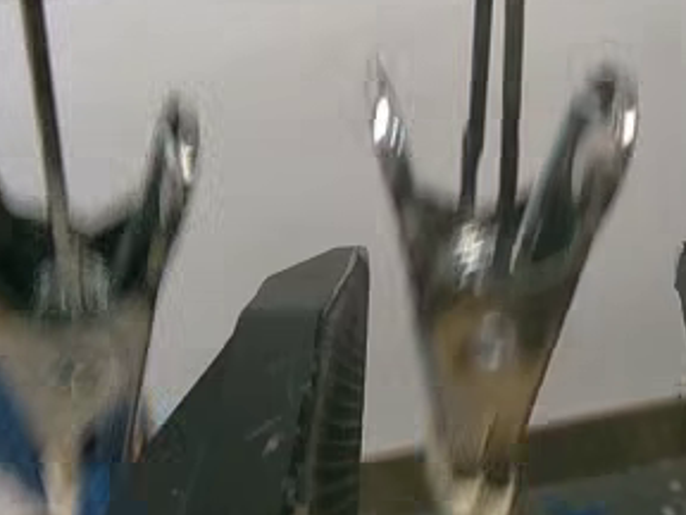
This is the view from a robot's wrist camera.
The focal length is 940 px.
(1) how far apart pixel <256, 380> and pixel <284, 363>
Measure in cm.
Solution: 0.3 cm.
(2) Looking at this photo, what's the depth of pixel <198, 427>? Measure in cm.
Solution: 7.4 cm.
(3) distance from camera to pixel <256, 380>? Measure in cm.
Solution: 7.7 cm.
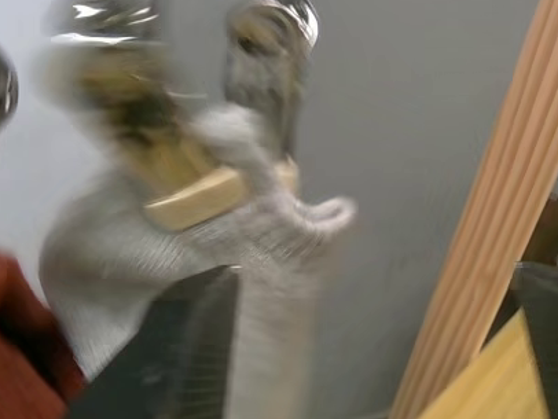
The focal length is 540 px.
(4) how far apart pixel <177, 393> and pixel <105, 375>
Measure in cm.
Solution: 1.2 cm.
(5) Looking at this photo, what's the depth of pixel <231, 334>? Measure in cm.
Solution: 9.2 cm.
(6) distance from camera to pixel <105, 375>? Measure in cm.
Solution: 7.1 cm.
